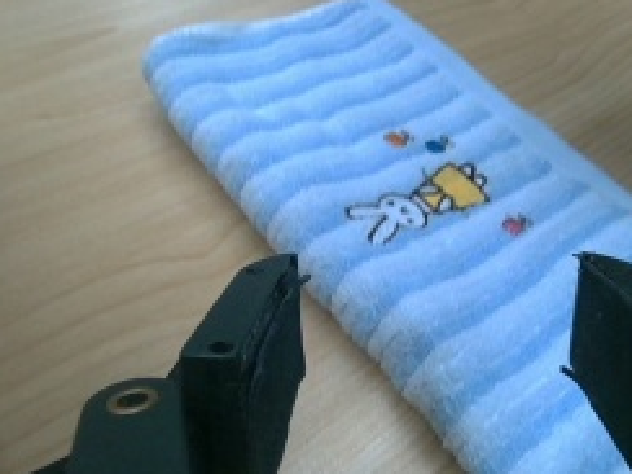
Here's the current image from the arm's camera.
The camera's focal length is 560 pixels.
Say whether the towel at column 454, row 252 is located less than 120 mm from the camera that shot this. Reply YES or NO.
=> NO
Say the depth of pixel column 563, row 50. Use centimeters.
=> approximately 30.1 cm
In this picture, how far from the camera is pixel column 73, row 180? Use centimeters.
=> approximately 23.7 cm
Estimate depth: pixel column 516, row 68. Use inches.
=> approximately 11.4 in
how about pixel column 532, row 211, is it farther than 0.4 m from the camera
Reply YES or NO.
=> NO
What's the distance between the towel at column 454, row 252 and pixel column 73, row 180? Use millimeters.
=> approximately 153 mm
